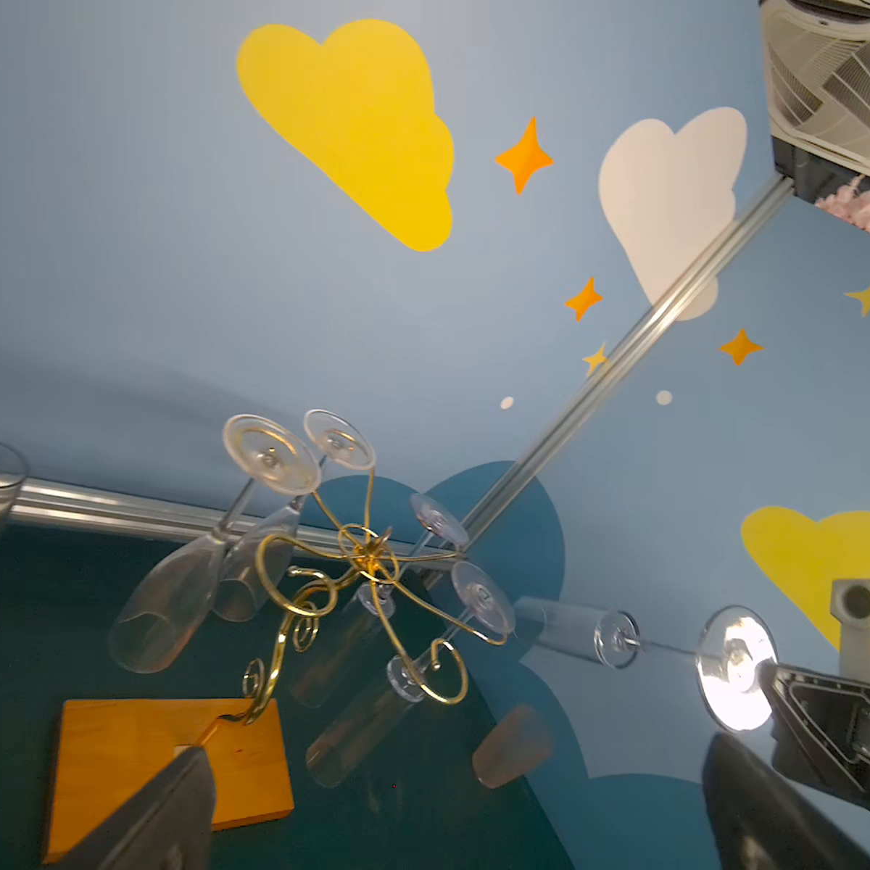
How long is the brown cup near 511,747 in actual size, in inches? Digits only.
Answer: 5.1
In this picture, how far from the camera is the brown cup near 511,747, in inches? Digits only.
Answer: 28.4
